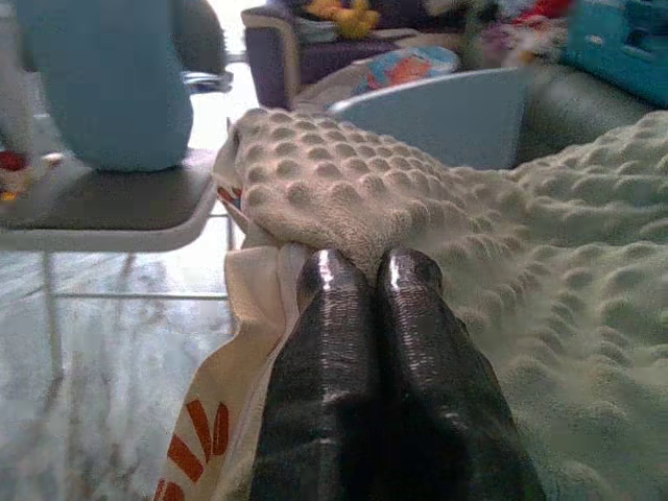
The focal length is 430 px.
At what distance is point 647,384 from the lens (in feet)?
0.296

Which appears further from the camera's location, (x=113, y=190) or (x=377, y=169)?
(x=113, y=190)

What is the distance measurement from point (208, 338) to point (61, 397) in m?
0.329

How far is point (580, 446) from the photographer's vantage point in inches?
3.20

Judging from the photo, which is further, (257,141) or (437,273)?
(257,141)

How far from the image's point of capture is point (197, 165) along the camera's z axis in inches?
35.33

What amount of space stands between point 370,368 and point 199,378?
65mm

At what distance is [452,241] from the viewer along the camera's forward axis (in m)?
0.128

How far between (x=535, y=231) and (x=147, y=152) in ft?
2.814

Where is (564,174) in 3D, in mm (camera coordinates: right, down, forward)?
(100, -34, 189)

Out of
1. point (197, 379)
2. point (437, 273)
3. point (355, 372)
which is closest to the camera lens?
point (355, 372)

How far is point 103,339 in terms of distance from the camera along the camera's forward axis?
1.047m

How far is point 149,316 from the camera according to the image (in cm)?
110.4

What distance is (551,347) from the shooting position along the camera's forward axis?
0.343ft

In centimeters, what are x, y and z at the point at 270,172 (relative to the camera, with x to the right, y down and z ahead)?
(-2.2, -2.6, 14.0)

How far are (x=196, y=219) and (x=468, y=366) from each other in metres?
0.765

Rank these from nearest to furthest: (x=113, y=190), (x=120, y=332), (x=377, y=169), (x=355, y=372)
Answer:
(x=355, y=372), (x=377, y=169), (x=113, y=190), (x=120, y=332)

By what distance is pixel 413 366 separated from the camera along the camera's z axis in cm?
6.1

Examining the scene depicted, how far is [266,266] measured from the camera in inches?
4.67

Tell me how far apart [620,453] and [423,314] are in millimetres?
49

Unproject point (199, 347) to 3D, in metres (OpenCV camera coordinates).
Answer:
(-0.337, 0.232, 1.031)

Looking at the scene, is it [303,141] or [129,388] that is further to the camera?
[129,388]

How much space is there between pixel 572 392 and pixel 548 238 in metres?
0.088
